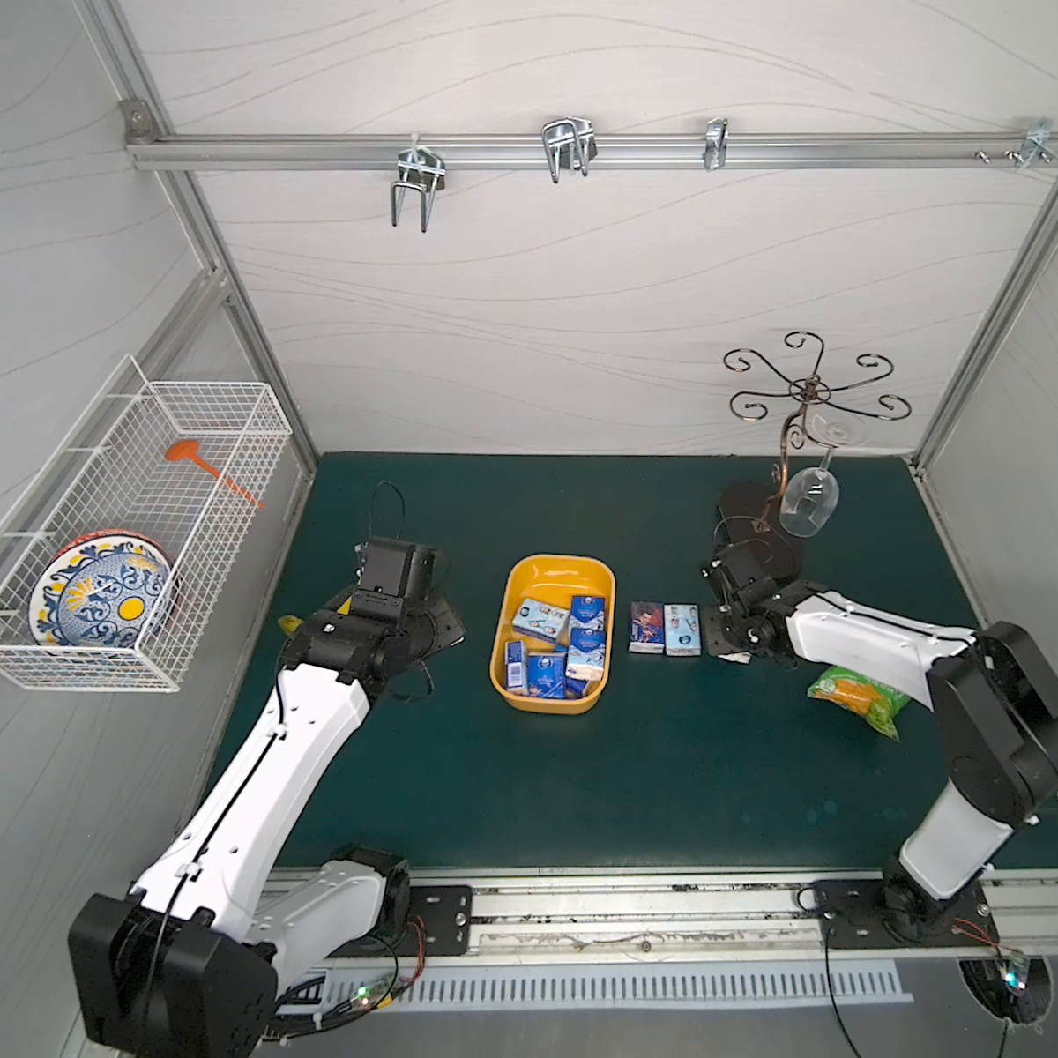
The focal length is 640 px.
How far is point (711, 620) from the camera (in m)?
0.862
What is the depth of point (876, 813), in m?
0.831
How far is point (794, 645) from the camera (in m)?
0.672
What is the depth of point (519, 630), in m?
0.984
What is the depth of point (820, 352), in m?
0.928
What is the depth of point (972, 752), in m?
0.484
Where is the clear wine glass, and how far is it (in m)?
(809, 502), 0.907 m
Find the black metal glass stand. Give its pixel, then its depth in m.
(749, 514), 1.115 m
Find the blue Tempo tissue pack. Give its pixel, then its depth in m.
(545, 673), 0.894 m
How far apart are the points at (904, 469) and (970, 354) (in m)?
0.244
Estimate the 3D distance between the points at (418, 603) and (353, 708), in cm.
13.1
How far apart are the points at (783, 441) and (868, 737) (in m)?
0.436
